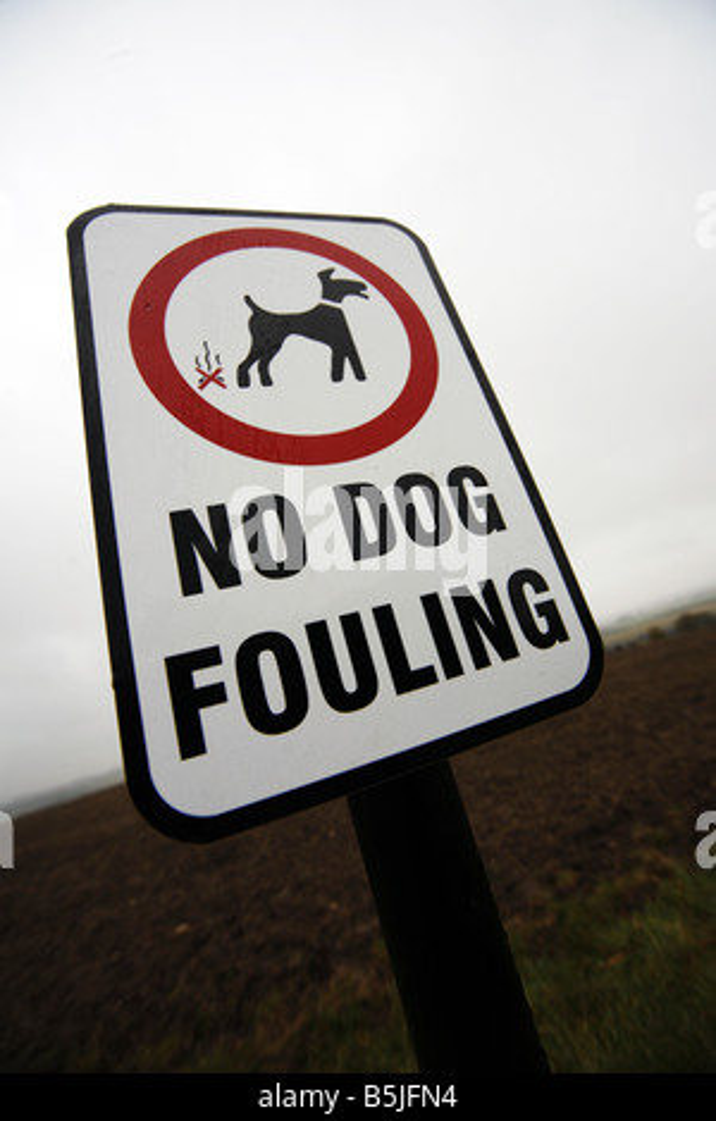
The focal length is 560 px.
What is the distance between the camera and the white sign board?
a: 57.5 cm b: 6.4 cm c: 13.3 cm d: 27.7 cm
Answer: d
i need the depth for pixel 306,528
a: 12.6 cm b: 5.8 cm c: 27.3 cm
Answer: c
which one closer to camera, pixel 387,320 or the black metal post?
a: pixel 387,320 b: the black metal post
Answer: b
Give me the range from the camera to pixel 132,649.
a: 50.3 cm b: 23.2 cm
Answer: b
does the camera sit more than 12 cm from pixel 189,814
a: Yes b: No
Answer: a
What's the spatial distance between the white sign board near 304,513 and the black metal post near 445,928?
a: 4.8 cm b: 9.9 cm c: 20.5 cm d: 2.3 cm
Answer: c
